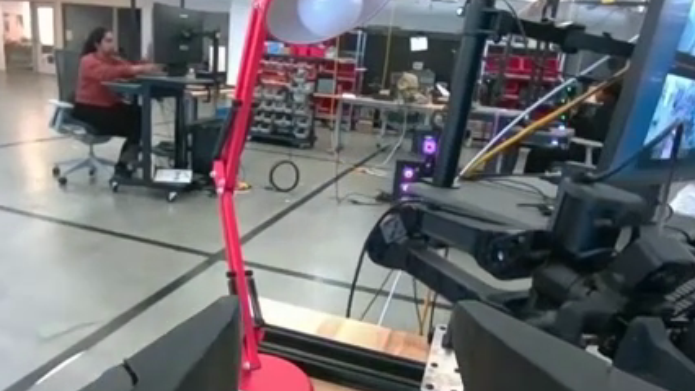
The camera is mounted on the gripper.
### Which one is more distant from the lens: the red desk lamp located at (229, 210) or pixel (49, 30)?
Pixel (49, 30)

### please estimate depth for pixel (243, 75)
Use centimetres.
Roughly 56.8cm

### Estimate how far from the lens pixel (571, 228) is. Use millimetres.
Roughly 535mm

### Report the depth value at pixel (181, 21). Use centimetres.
Roughly 389.6cm

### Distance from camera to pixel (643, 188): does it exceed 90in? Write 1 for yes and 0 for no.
0

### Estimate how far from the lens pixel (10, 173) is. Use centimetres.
Roughly 423.7cm

